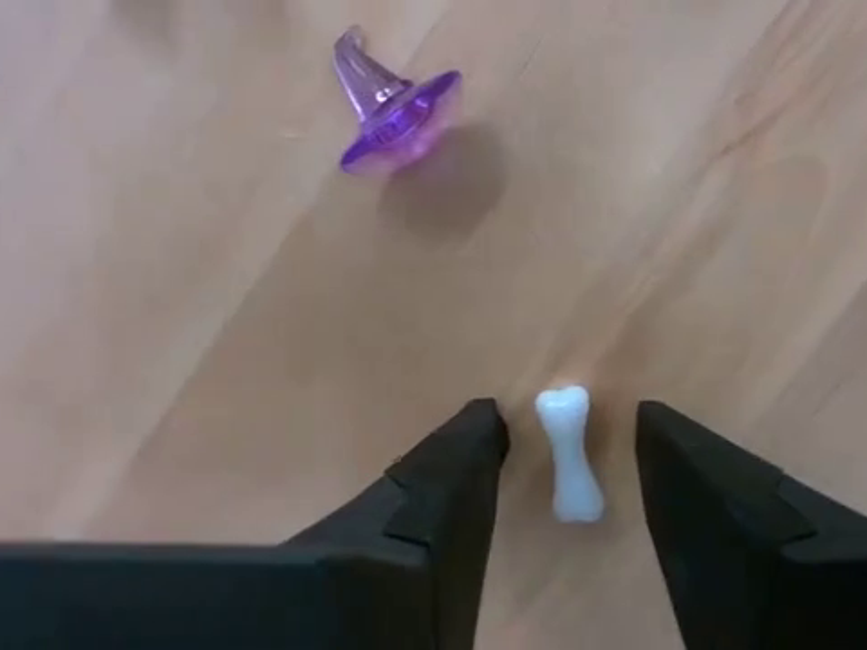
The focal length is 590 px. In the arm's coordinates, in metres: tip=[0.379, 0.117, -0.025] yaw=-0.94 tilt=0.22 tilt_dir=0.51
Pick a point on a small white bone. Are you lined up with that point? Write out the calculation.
Small white bone: at (568, 450)
Going straight down, the gripper lands at: (574, 431)
Offset right in the image ~ -0.003 m
Offset up in the image ~ 0.003 m
Image right, in the arm's axes = (cos(yaw), sin(yaw)) = (cos(-0.94), sin(-0.94)) = (0.590, -0.808)
Image up, in the arm's axes = (-sin(yaw), cos(yaw)) = (0.808, 0.590)
Move = offset right * image right + offset up * image up = -0.003 * (0.590, -0.808) + 0.003 * (0.808, 0.590) = (0.001, 0.004) m
Target = tip + move = (0.379, 0.117) + (0.001, 0.004) = (0.380, 0.121) m
Length of the move = sqrt(0.001**2 + 0.004**2) = 0.004 m
Lined up (within 0.02 m)? 0.004 < 0.02, so yes
